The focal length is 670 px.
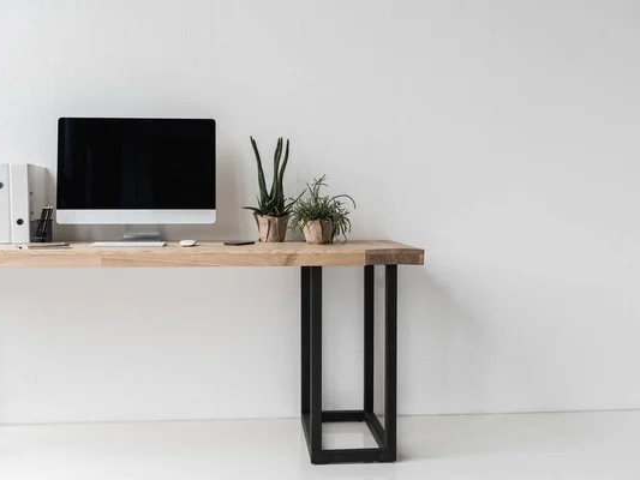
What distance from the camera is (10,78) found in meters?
2.71

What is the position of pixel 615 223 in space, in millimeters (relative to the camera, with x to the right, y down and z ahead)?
(1299, -71, 2936)

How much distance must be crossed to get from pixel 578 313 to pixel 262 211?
1458 millimetres

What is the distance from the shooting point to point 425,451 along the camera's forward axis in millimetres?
2455

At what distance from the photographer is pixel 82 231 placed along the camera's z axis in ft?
9.02

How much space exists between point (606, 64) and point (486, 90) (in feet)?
1.81

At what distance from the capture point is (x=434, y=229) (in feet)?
9.40

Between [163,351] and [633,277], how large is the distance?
2062 millimetres

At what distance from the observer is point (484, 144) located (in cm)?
286

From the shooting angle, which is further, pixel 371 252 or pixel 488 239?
pixel 488 239

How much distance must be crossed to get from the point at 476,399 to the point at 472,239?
2.29 feet

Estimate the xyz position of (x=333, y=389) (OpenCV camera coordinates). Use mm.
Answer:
(57, 640, 2874)

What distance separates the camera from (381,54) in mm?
2811

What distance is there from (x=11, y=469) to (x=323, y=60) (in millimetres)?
1919

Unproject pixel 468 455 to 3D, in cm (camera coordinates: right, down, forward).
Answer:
(54, 78, 241)

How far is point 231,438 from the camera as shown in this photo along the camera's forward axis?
2.61 meters

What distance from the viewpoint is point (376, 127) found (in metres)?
2.82

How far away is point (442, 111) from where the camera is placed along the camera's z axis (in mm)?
2836

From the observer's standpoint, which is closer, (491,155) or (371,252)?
(371,252)

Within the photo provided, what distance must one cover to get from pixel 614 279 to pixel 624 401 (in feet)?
1.80
